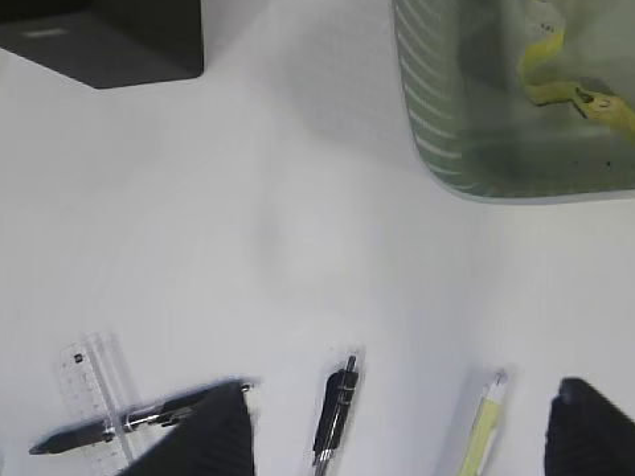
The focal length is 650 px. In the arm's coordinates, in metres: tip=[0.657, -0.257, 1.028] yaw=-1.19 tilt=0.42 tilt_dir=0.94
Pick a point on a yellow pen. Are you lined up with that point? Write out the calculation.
Yellow pen: pixel (484, 427)
Where the gripper would land: (488, 279)
Error right in the picture ≈ 0.000 m
Error up in the picture ≈ -0.075 m
Picture right, in the arm's axes = (cos(yaw), sin(yaw)) = (cos(-1.19), sin(-1.19)) = (0.372, -0.928)
Picture up, in the arm's axes = (-sin(yaw), cos(yaw)) = (0.928, 0.372)
Move = error right · picture right + error up · picture up = 0.000 · (0.372, -0.928) + (-0.075) · (0.928, 0.372) = (-0.070, -0.028) m
Target = tip + move = (0.657, -0.257) + (-0.070, -0.028) = (0.587, -0.285) m
Distance to move = √((-0.070)² + (-0.028)²) = 0.075 m
Lined up (within 0.02 m)? 0.075 ≥ 0.02, so no
